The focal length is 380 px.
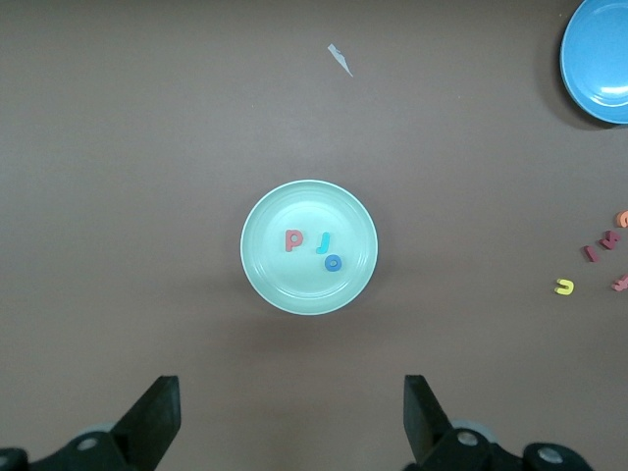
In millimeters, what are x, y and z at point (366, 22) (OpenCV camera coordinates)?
(70, -311, 538)

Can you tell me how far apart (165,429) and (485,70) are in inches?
23.76

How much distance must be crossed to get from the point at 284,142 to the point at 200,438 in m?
0.481

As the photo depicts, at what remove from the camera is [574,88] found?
21.54 inches

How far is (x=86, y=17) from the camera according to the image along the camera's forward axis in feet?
1.721

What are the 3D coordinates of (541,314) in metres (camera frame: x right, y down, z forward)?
(0.356, 0.119, 0.599)

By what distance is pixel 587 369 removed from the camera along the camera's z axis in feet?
2.012

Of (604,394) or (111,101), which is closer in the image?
(111,101)

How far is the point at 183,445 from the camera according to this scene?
60.3cm

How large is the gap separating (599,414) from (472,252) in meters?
0.354

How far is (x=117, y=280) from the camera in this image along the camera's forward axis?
56.9 cm

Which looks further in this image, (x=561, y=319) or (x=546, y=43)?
(x=561, y=319)

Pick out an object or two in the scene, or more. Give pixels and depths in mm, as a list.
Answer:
- green plate [270,279]: 564 mm

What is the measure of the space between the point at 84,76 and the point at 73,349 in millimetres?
406

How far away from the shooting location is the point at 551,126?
566 mm

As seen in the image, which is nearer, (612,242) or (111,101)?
(111,101)

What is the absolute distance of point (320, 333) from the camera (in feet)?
1.934

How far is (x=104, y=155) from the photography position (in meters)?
0.547
